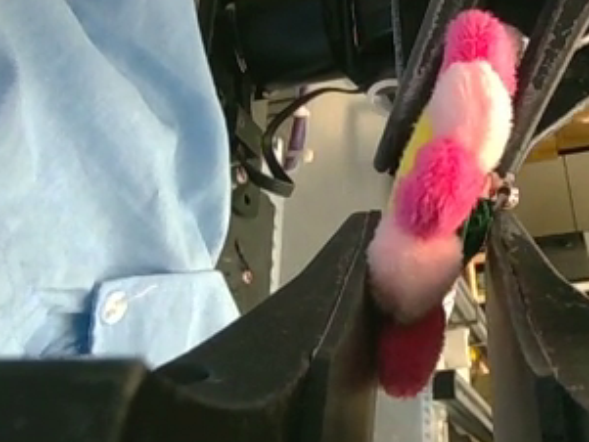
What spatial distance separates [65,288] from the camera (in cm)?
26.7

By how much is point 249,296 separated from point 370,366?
296 mm

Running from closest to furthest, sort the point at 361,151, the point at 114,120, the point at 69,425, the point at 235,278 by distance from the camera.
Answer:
the point at 69,425 → the point at 114,120 → the point at 235,278 → the point at 361,151

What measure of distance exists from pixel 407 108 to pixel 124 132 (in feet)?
0.537

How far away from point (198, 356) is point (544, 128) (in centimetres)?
11.0

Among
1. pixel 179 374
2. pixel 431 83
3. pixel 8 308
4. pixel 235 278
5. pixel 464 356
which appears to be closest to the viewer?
pixel 179 374

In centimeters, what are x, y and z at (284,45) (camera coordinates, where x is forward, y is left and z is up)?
(40.2, 0.5, 9.2)

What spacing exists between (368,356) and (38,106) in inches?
6.71

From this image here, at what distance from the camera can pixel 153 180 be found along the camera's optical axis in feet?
0.968

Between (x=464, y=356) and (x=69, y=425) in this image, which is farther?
(x=464, y=356)

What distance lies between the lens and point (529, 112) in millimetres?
133

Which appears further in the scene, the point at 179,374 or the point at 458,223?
the point at 458,223

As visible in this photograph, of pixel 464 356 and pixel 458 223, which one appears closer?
pixel 458 223

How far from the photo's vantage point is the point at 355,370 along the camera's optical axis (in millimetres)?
105

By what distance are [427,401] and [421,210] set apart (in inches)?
26.83

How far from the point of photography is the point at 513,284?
0.103 metres

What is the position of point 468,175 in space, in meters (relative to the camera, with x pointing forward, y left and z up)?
(0.107, -0.025, 0.006)

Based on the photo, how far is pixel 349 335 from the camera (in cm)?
9.7

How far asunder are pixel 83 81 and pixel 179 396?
0.764ft

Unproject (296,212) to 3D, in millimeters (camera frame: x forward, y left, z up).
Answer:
(506, -2, 6)

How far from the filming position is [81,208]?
278 mm

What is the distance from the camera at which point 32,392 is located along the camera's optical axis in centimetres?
3.7

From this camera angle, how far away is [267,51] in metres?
0.406
